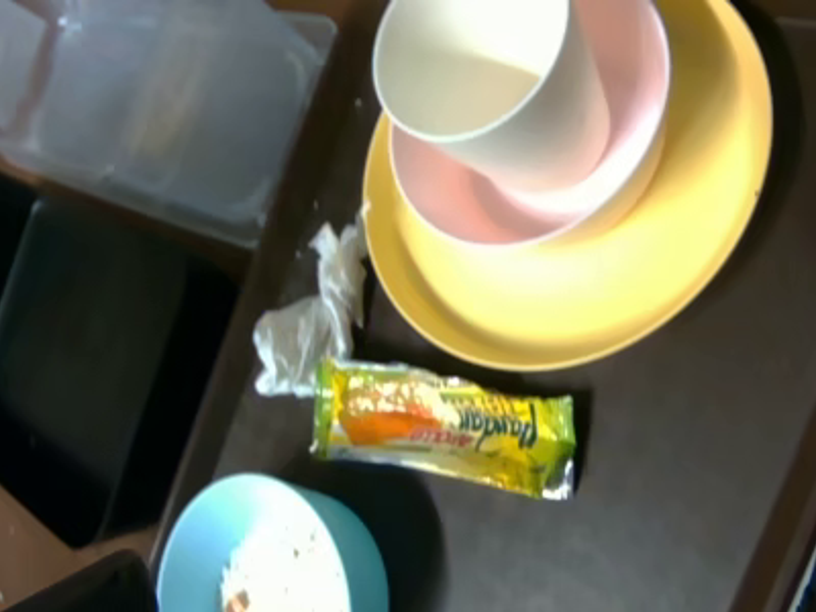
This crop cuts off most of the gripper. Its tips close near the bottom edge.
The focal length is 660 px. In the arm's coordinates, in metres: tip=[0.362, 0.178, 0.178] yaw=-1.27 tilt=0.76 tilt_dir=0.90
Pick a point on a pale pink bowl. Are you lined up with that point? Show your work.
Pale pink bowl: pixel (484, 215)
Going straight down, the gripper lands at: (694, 531)
Offset right in the image ≈ -0.078 m
Offset up in the image ≈ 0.134 m
Image right, in the arm's axes = (cos(yaw), sin(yaw)) = (cos(-1.27), sin(-1.27)) = (0.296, -0.955)
Image up, in the arm's axes = (-sin(yaw), cos(yaw)) = (0.955, 0.296)
Move = offset right × image right + offset up × image up = -0.078 × (0.296, -0.955) + 0.134 × (0.955, 0.296) = (0.105, 0.114) m
Goal = tip + move = (0.362, 0.178) + (0.105, 0.114) = (0.467, 0.292) m
Length of the move = √(0.105² + 0.114²) = 0.155 m
Lined up (within 0.02 m)? 0.155 ≥ 0.02, so no
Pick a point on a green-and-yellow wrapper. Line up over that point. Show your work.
Green-and-yellow wrapper: pixel (402, 417)
Going straight down, the gripper lands at: (694, 531)
Offset right in the image ≈ -0.128 m
Offset up in the image ≈ 0.048 m
Image right, in the arm's axes = (cos(yaw), sin(yaw)) = (cos(-1.27), sin(-1.27)) = (0.296, -0.955)
Image up, in the arm's axes = (-sin(yaw), cos(yaw)) = (0.955, 0.296)
Move = offset right × image right + offset up × image up = -0.128 × (0.296, -0.955) + 0.048 × (0.955, 0.296) = (0.008, 0.136) m
Goal = tip + move = (0.362, 0.178) + (0.008, 0.136) = (0.370, 0.314) m
Length of the move = √(0.008² + 0.136²) = 0.136 m
Already lined up (within 0.02 m)? 0.136 ≥ 0.02, so no
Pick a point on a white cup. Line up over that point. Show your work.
White cup: pixel (484, 64)
Going straight down, the gripper lands at: (694, 531)
Offset right in the image ≈ -0.047 m
Offset up in the image ≈ 0.161 m
Image right, in the arm's axes = (cos(yaw), sin(yaw)) = (cos(-1.27), sin(-1.27)) = (0.296, -0.955)
Image up, in the arm's axes = (-sin(yaw), cos(yaw)) = (0.955, 0.296)
Move = offset right × image right + offset up × image up = -0.047 × (0.296, -0.955) + 0.161 × (0.955, 0.296) = (0.140, 0.093) m
Goal = tip + move = (0.362, 0.178) + (0.140, 0.093) = (0.502, 0.271) m
Length of the move = √(0.140² + 0.093²) = 0.168 m
Already lined up (within 0.02 m)? 0.168 ≥ 0.02, so no
